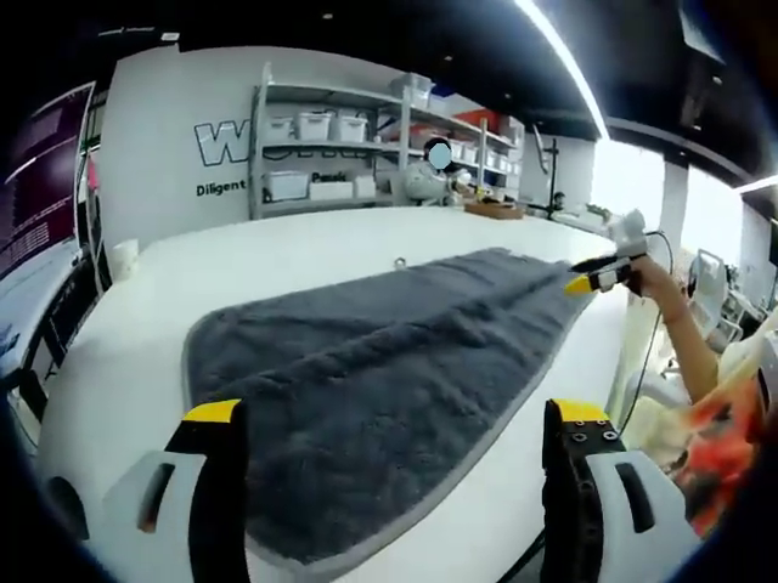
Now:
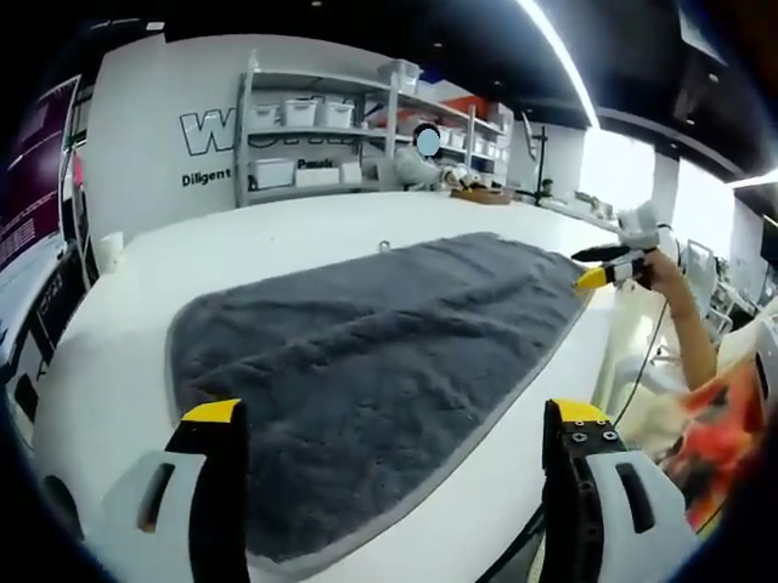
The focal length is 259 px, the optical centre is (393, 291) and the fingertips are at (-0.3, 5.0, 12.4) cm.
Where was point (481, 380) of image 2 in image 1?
[489, 388]
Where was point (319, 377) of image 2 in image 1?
[337, 389]
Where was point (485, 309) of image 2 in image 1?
[492, 320]
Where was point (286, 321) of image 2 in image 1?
[305, 337]
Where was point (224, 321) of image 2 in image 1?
[240, 336]
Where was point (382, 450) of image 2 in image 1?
[400, 455]
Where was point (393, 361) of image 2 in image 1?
[406, 372]
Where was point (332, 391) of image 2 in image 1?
[350, 402]
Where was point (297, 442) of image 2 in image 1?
[319, 451]
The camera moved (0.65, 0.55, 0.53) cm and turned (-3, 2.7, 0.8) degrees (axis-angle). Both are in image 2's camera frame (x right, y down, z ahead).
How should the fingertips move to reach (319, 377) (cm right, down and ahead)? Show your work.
In image 1: (337, 389)
Lens distortion: too large to triangulate
Depth by eye: about 18.5 cm
Right of the camera: about -5.7 cm
Down from the camera: about 6.6 cm
Offset = (right, down, depth) - fingertips = (-5.7, 6.6, 18.5) - (-0.3, 5.0, 12.4) = (-5.4, 1.6, 6.1) cm
Between the fingers? no
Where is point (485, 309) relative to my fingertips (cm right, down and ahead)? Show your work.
In image 1: (492, 320)
Lens distortion: small
Without the rotation = (492, 320) rotated by (3, -2.7, -0.8) degrees = (478, 305)
Disparity in x = 478 - 485 = -7 px, too small to triangulate
Depth by eye: about 29.5 cm
Right of the camera: about 11.0 cm
Down from the camera: about 2.1 cm
Offset = (right, down, depth) - fingertips = (11.0, 2.1, 29.5) - (-0.3, 5.0, 12.4) = (11.3, -2.9, 17.1) cm
Between the fingers? no
